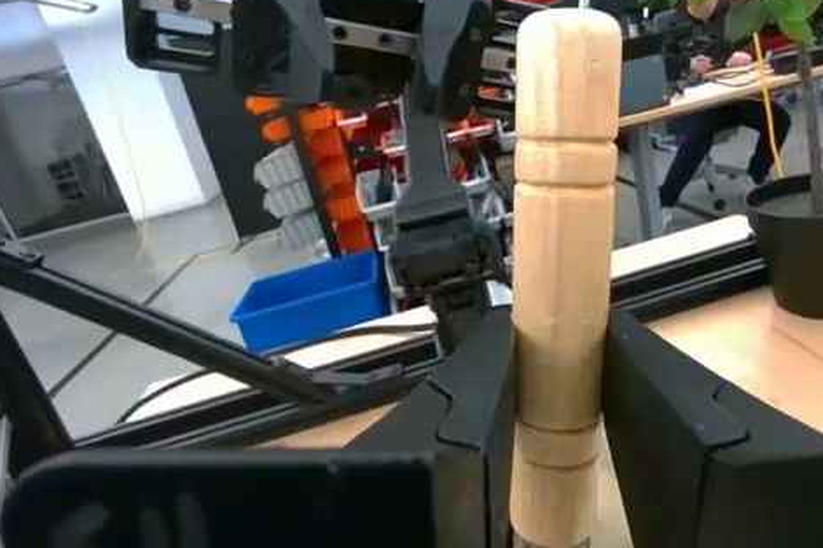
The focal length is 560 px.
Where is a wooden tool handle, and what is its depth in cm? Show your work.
Location: (570, 42)
Endpoints: (515, 276), (609, 279)
Size in the image = sqrt((609 - 515)^2 + (279 - 276)^2) = 94 px
True size: about 1.5 cm
Distance from the camera = focal length * true size / size in the image = 560 * 1.5 / 94 = 8.9 cm
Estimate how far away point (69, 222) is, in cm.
451.8
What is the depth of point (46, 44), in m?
4.183
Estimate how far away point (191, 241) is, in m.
4.520
